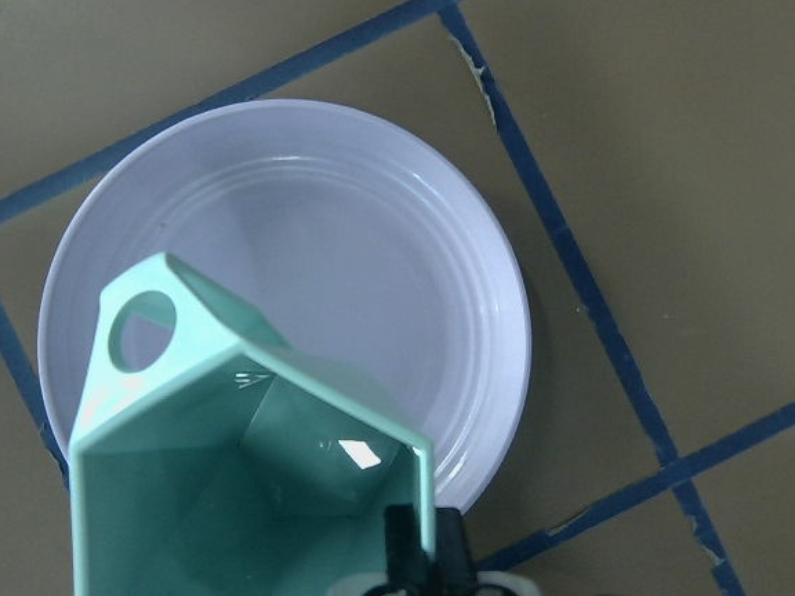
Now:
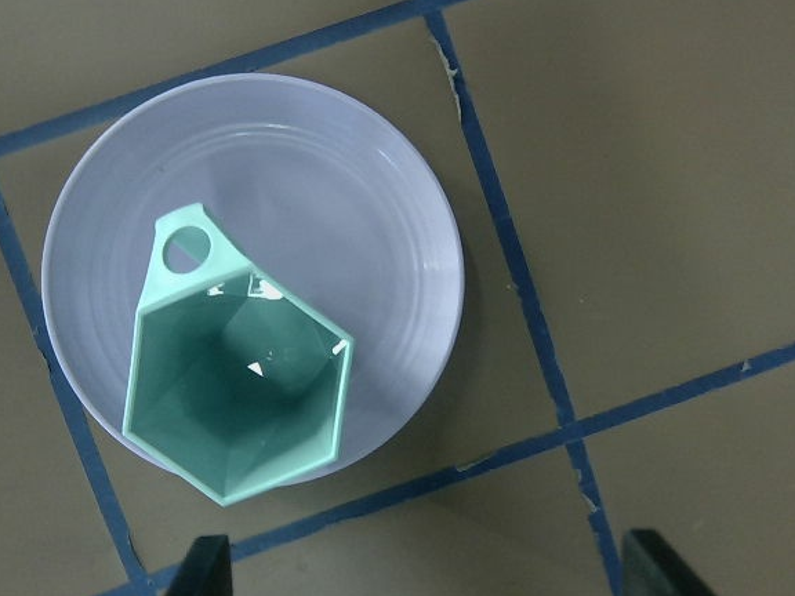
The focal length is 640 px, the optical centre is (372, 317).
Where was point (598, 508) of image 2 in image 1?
[722, 560]
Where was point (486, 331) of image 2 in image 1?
[559, 365]
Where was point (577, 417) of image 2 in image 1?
[681, 454]
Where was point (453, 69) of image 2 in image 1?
[479, 67]
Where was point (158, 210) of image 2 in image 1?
hidden
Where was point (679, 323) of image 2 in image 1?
[788, 327]
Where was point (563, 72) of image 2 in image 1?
[609, 53]
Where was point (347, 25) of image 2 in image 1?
[353, 35]
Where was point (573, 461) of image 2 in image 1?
[684, 507]
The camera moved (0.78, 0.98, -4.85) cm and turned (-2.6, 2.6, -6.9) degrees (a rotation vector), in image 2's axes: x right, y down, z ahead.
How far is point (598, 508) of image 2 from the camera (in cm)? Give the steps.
Match in image 1: (722, 560)
Lens distortion: small
Corrected for the turn = (722, 560) rotated by (2.6, -2.6, 6.9) degrees = (651, 559)
Parallax in x = 651 - 598 = 53 px
Pixels from centre = 651 - 372 = 279 px
Depth = (focal length * move right - pixels from centre * move ahead) / parallax = (640 * 0.78 - 279 * (-4.85)) / 53 = (499.2 - (-1353.15)) / 53 = 1852.35 / 53 = 34.9 cm
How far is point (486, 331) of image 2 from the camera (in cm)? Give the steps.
Match in image 1: (559, 365)
Lens distortion: small
Corrected for the turn = (559, 365) rotated by (2.6, -2.6, 6.9) degrees = (522, 356)
Parallax in x = 522 - 486 = 36 px
Pixels from centre = 522 - 372 = 150 px
Depth = (focal length * move right - pixels from centre * move ahead) / parallax = (640 * 0.78 - 150 * (-4.85)) / 36 = (499.2 - (-727.5)) / 36 = 1226.7 / 36 = 34.1 cm
